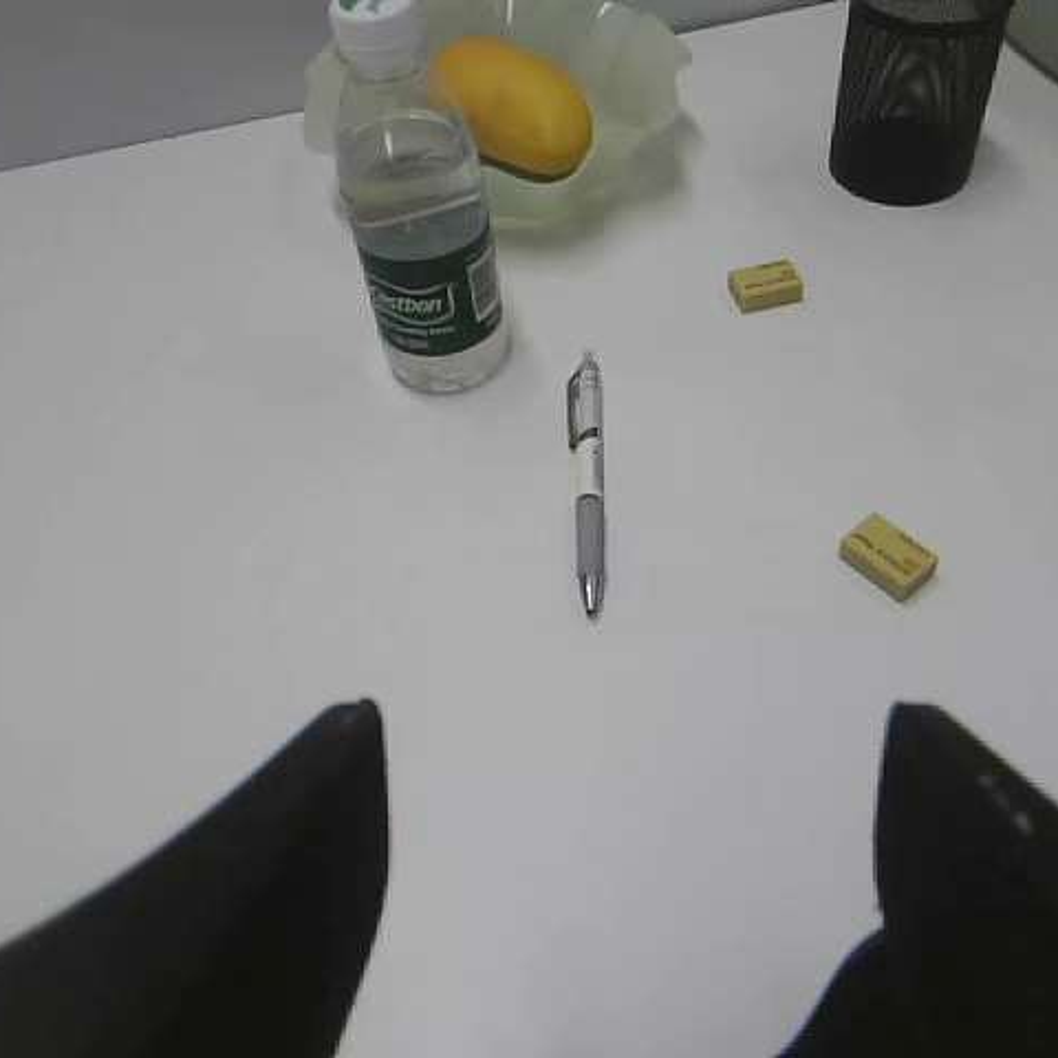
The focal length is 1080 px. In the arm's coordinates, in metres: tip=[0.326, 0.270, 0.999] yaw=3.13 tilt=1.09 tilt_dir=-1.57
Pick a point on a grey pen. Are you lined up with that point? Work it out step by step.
Grey pen: pixel (587, 391)
Going straight down, the gripper lands: below the picture
Offset right in the picture ≈ -0.018 m
Offset up in the picture ≈ 0.303 m
Picture right, in the arm's axes = (cos(yaw), sin(yaw)) = (cos(3.13), sin(3.13)) = (-1.000, 0.012)
Picture up, in the arm's axes = (-sin(yaw), cos(yaw)) = (-0.012, -1.000)
Move = offset right × picture right + offset up × picture up = -0.018 × (-1.000, 0.012) + 0.303 × (-0.012, -1.000) = (0.014, -0.303) m
New position = tip + move = (0.326, 0.270) + (0.014, -0.303) = (0.340, -0.033) m
Distance to move = √(0.014² + (-0.303)²) = 0.303 m
Lined up (within 0.02 m)? 0.303 ≥ 0.02, so no
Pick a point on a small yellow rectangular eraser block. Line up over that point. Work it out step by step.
Small yellow rectangular eraser block: pixel (900, 563)
Going straight down, the gripper lands: below the picture
Offset right in the picture ≈ 0.106 m
Offset up in the picture ≈ 0.202 m
Picture right, in the arm's axes = (cos(yaw), sin(yaw)) = (cos(3.13), sin(3.13)) = (-1.000, 0.012)
Picture up, in the arm's axes = (-sin(yaw), cos(yaw)) = (-0.012, -1.000)
Move = offset right × picture right + offset up × picture up = 0.106 × (-1.000, 0.012) + 0.202 × (-0.012, -1.000) = (-0.108, -0.201) m
New position = tip + move = (0.326, 0.270) + (-0.108, -0.201) = (0.218, 0.069) m
Distance to move = √((-0.108)² + (-0.201)²) = 0.228 m
Lined up already (within 0.02 m)? 0.228 ≥ 0.02, so no
